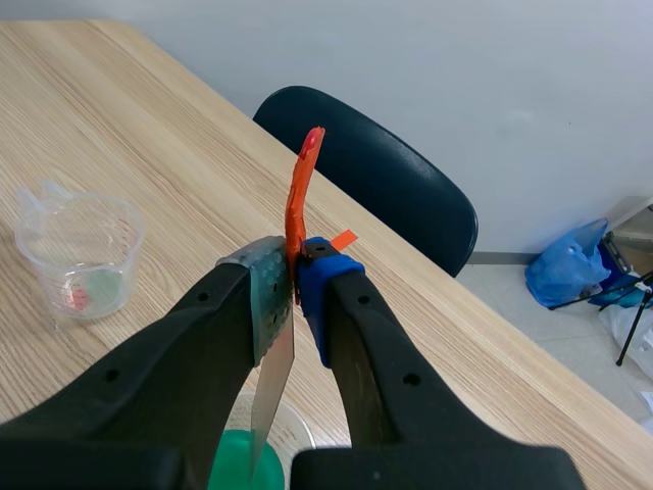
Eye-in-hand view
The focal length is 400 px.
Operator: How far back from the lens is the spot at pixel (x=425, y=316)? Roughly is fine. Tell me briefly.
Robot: The depth is 0.51 m.
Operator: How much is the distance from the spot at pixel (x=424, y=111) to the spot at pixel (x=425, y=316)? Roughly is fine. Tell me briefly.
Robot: Straight line: 0.77 m.
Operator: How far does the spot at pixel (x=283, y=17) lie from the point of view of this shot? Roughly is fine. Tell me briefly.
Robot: Around 0.84 m.
